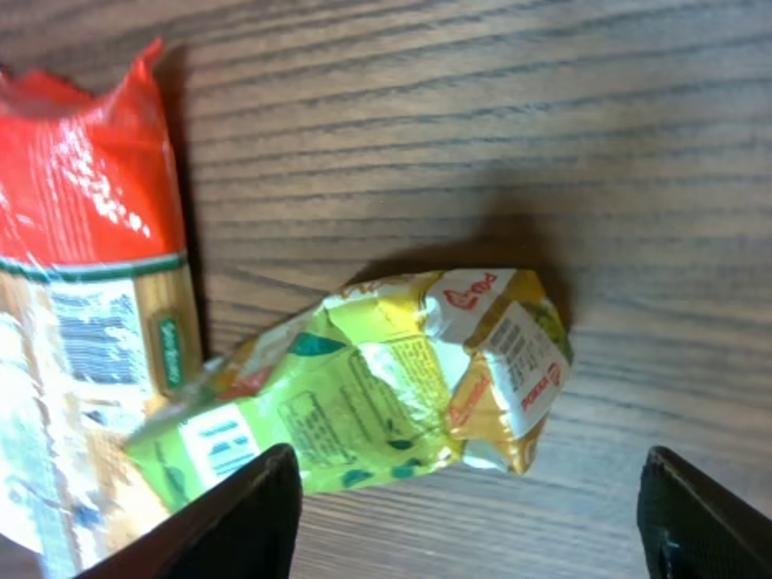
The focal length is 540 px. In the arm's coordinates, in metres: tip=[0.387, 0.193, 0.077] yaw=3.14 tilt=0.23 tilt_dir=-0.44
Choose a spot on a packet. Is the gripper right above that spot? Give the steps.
Packet: pixel (402, 380)
Going straight down, the gripper lands at: (492, 394)
Offset right in the image: about -0.022 m
Offset up in the image: about -0.001 m
Image right, in the arm's axes = (cos(yaw), sin(yaw)) = (cos(3.14), sin(3.14)) = (-1.000, 0.002)
Image up, in the arm's axes = (-sin(yaw), cos(yaw)) = (-0.002, -1.000)
Move = offset right * image right + offset up * image up = -0.022 * (-1.000, 0.002) + (-0.001) * (-0.002, -1.000) = (0.022, 0.001) m
Goal = tip + move = (0.387, 0.193) + (0.022, 0.001) = (0.409, 0.194) m
Distance to move = sqrt(0.022^2 + 0.001^2) = 0.022 m
Lined up (within 0.02 m)? 0.022 >= 0.02, so no
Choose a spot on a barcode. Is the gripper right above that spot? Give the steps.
Barcode: pixel (93, 307)
Going straight down, the gripper lands at: (492, 394)
Offset right in the image: about -0.136 m
Offset up in the image: about -0.001 m
Image right, in the arm's axes = (cos(yaw), sin(yaw)) = (cos(3.14), sin(3.14)) = (-1.000, 0.002)
Image up, in the arm's axes = (-sin(yaw), cos(yaw)) = (-0.002, -1.000)
Move = offset right * image right + offset up * image up = -0.136 * (-1.000, 0.002) + (-0.001) * (-0.002, -1.000) = (0.136, 0.001) m
Goal = tip + move = (0.387, 0.193) + (0.136, 0.001) = (0.523, 0.194) m
Distance to move = sqrt(0.136^2 + 0.001^2) = 0.136 m
Lined up (within 0.02 m)? 0.136 >= 0.02, so no
